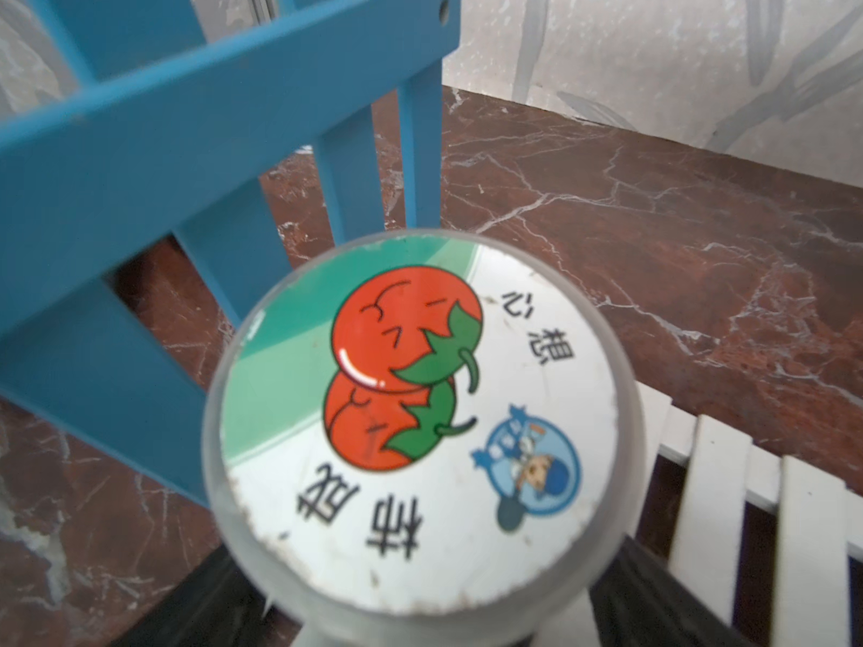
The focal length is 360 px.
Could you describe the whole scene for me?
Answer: A round object with a white and green top sits in the middle, decorated with two red cartoon persimmons, Chinese characters and a small blue cartoon emblem. Blue slats rise on the left and white slats lie at the lower right, while dark gripper fingers show blurrily at the bottom. Behind them are a reddish-brown marbled surface and a pale wall with grey streaks.
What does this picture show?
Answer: It shows a close view of a round object with cartoon persimmons and Chinese characters on its top, held near blue and white slatted pieces above a brown marbled surface.
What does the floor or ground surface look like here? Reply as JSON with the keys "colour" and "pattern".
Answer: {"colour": "reddish brown", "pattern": "marble-like with pale veins"}
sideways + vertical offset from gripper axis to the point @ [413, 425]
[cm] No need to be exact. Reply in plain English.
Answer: In the wrist camera view, aligning the jaws with the point @ [413, 425] takes a move of 0 centimeters left and 4 centimeters up.
